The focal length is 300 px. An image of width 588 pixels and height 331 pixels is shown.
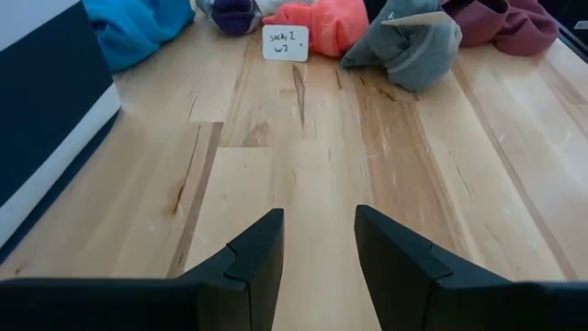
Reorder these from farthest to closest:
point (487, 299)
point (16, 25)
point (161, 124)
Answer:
point (161, 124)
point (16, 25)
point (487, 299)

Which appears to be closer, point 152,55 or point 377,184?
point 377,184

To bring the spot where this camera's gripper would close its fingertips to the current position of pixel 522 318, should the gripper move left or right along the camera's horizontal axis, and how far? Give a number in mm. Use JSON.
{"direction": "right", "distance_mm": 19}

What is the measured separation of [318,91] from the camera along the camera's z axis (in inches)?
11.43

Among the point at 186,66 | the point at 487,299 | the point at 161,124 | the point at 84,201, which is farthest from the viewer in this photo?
the point at 186,66

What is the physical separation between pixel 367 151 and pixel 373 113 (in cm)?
4.8

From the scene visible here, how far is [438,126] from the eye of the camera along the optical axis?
255 millimetres

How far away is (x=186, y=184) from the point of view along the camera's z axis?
223 millimetres

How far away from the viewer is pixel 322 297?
16.9cm

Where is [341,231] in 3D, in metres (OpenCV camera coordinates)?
(0.029, 0.041, 0.195)

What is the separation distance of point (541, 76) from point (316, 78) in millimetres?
227

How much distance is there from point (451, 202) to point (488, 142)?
0.075 metres

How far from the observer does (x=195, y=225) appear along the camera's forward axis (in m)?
0.201

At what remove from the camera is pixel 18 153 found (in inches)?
6.65

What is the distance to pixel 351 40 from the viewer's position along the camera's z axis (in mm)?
298

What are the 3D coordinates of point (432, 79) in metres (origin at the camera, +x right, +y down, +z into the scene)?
(0.123, -0.080, 0.268)

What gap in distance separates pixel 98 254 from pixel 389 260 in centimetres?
19.0

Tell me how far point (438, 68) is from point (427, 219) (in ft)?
0.469

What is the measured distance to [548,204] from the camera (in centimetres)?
20.2

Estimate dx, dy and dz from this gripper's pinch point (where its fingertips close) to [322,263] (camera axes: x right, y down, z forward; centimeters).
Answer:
(0.6, 3.9, 7.2)

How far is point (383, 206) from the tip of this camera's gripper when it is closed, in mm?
109

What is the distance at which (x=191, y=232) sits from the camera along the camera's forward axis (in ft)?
0.649

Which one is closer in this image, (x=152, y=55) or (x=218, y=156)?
(x=218, y=156)

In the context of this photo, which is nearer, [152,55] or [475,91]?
[475,91]

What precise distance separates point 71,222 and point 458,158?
28.9 centimetres

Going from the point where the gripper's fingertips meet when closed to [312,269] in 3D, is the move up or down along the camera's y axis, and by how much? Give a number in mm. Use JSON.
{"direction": "down", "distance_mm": 42}

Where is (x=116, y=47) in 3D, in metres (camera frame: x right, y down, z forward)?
(-0.182, -0.122, 0.297)
